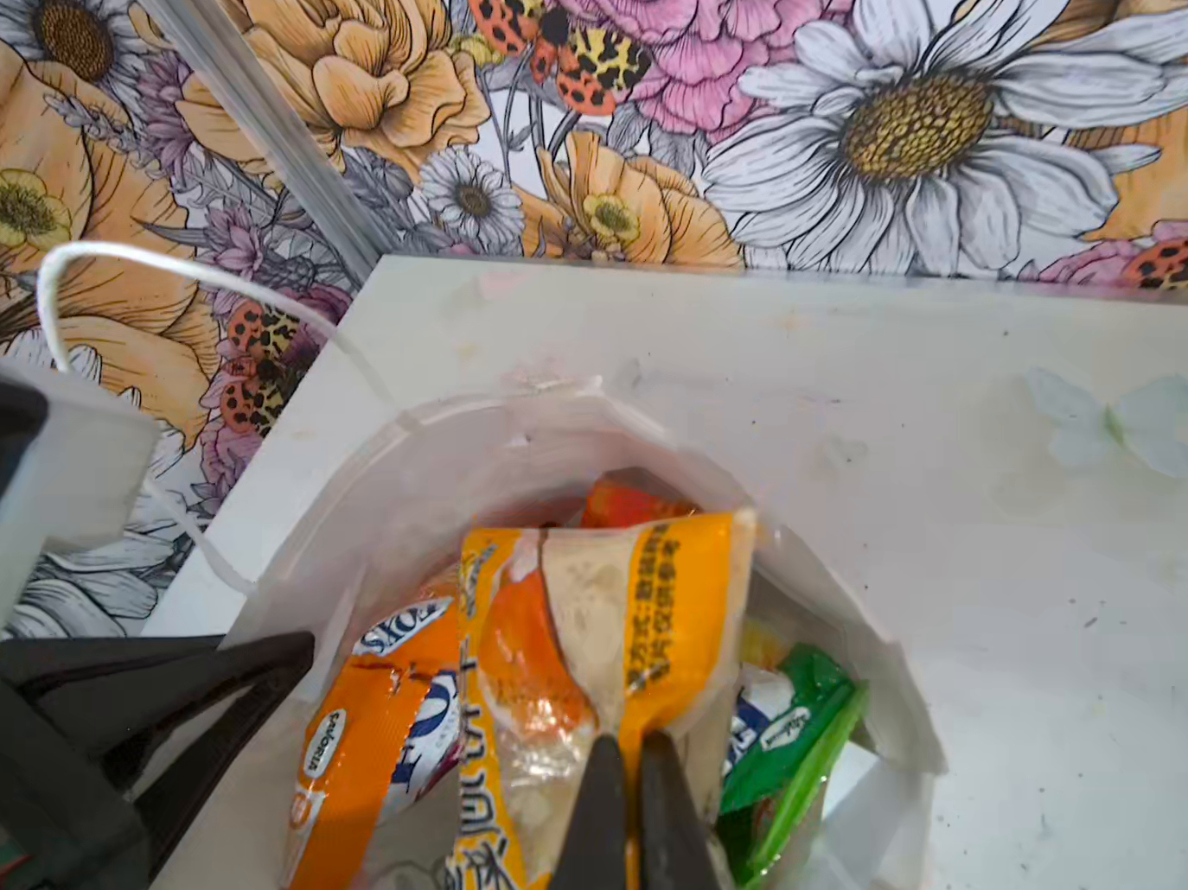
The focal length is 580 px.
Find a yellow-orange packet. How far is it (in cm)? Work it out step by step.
Location: (594, 652)
Endpoints: (462, 710), (728, 723)
Size in the image = sqrt((728 - 462)^2 + (723 - 710)^2) = 266 px
Physical size: about 4.8 cm
Distance = focal length * physical size / size in the image = 580 * 4.8 / 266 = 10.5 cm
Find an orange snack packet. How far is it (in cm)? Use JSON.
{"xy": [381, 732], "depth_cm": 21.5}
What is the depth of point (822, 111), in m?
0.46
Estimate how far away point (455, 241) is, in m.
0.73
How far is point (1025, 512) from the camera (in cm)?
41.0
